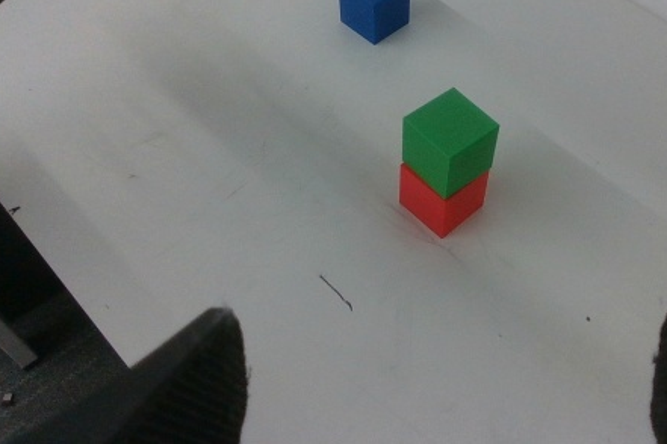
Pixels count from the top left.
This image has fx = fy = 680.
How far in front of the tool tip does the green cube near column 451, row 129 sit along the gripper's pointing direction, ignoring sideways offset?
14.2 inches

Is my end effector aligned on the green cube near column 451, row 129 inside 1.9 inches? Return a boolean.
false

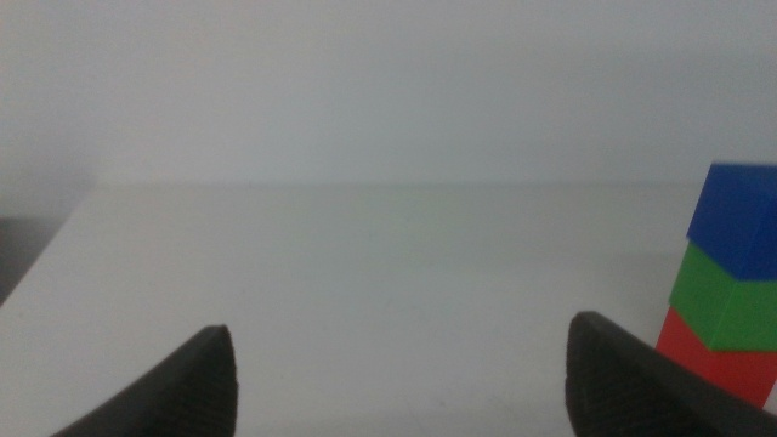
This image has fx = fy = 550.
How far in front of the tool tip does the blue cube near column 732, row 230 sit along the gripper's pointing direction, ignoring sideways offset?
7.0 inches

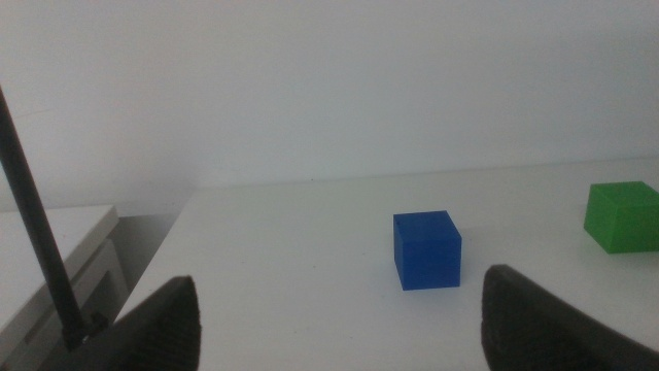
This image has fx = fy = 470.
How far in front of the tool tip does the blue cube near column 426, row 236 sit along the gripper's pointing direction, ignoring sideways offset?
10.4 inches

